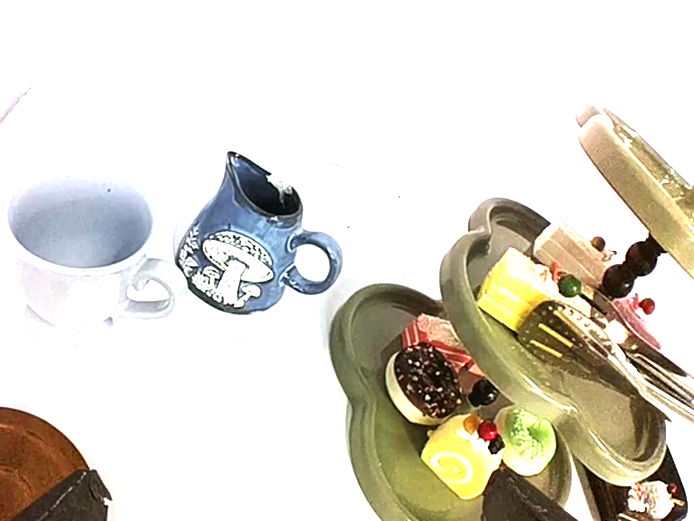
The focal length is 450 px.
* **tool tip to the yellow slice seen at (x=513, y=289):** 18.5 cm.
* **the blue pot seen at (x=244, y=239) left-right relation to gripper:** Left.
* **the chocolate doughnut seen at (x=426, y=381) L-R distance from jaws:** Right 10.0 cm.
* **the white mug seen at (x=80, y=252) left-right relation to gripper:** Left.
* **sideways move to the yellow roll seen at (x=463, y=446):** Right 11.9 cm.
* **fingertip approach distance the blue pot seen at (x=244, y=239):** 22.4 cm.
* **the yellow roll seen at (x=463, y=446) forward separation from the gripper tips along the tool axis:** 14.6 cm.
